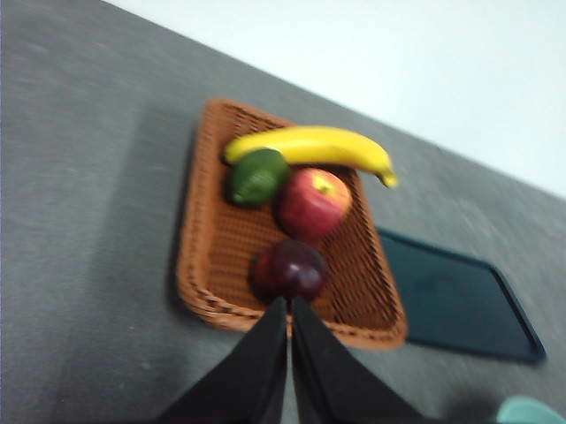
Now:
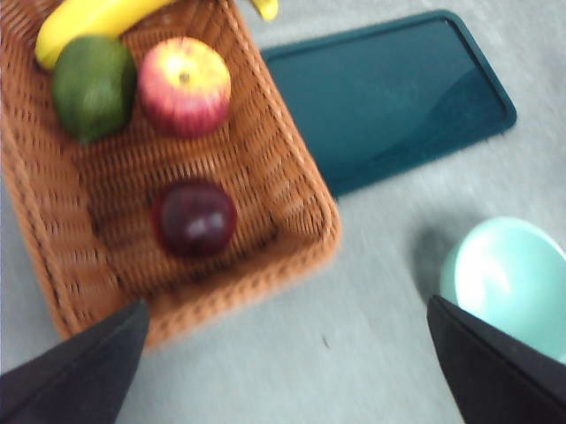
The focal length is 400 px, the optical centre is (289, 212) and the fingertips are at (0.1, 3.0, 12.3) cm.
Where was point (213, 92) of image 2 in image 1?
[338, 204]
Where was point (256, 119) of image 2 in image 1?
[351, 241]
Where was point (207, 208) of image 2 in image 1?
[312, 261]
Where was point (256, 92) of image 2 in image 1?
[359, 224]
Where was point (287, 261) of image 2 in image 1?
[358, 330]
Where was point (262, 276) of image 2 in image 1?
[336, 328]
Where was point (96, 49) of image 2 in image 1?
[275, 156]
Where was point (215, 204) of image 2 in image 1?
[318, 262]
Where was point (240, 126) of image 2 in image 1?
[335, 246]
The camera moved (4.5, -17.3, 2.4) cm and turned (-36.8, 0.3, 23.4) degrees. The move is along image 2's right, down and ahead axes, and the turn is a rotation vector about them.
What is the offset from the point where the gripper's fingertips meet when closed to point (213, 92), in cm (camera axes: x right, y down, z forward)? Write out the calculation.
Match in image 1: (338, 204)
Lens distortion: small
With the camera's turn undone = (338, 204) rotated by (36.8, -0.3, -23.4) degrees = (276, -118)
Parallax in y = -118 - 92 = -210 px
Pixels from centre = -118 - 212 = -330 px
Depth = (focal length * move down - pixels from centre * move ahead) / parallax = (400 * (-17.3) - (-330) * 2.4) / (-210) = (-6920 - (-792)) / (-210) = -6128 / (-210) = 29.2 cm
Right of the camera = (x - centre x) * depth / focal length = (213 - 289) * 29.2 / 400 = -5.5 cm
Down from the camera = (y - centre y) * depth / focal length = (92 - 212) * 29.2 / 400 = -8.8 cm
From the fingertips = (right, down, depth) - fingertips = (-5.5, -8.8, 29.2) - (0.1, 3.0, 12.3) = (-5.6, -11.8, 16.9) cm
Between the fingers? no
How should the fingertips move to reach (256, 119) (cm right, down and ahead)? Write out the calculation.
Match in image 1: (351, 241)
Lens distortion: small
With the camera's turn undone = (351, 241) rotated by (36.8, -0.3, -23.4) degrees = (308, -71)
Parallax in y = -71 - 119 = -190 px
Pixels from centre = -71 - 212 = -283 px
Depth = (focal length * move down - pixels from centre * move ahead) / parallax = (400 * (-17.3) - (-283) * 2.4) / (-190) = (-6920 - (-679.2)) / (-190) = -6240.8 / (-190) = 32.8 cm
Right of the camera = (x - centre x) * depth / focal length = (256 - 289) * 32.8 / 400 = -2.7 cm
Down from the camera = (y - centre y) * depth / focal length = (119 - 212) * 32.8 / 400 = -7.6 cm
From the fingertips = (right, down, depth) - fingertips = (-2.7, -7.6, 32.8) - (0.1, 3.0, 12.3) = (-2.8, -10.6, 20.5) cm
Between the fingers? no
